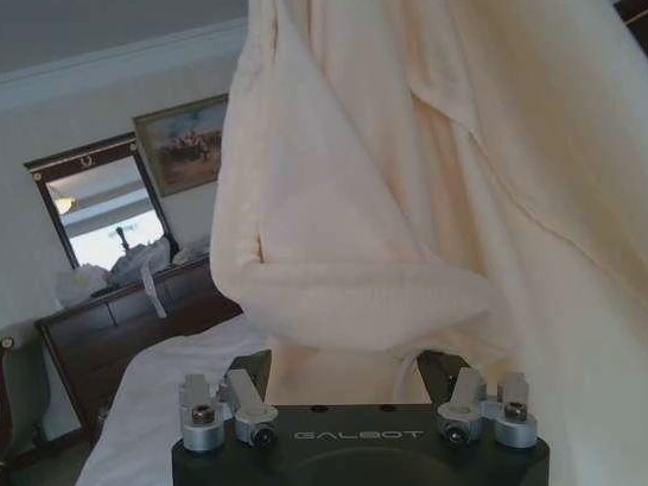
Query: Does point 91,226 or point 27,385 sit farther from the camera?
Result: Point 91,226.
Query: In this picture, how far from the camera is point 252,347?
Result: Approximately 3.8ft.
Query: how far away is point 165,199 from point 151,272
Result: Approximately 2.4ft.
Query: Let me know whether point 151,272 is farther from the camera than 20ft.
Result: No.
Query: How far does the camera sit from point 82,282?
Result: Approximately 9.6ft.
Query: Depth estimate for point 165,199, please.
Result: Approximately 11.3ft.
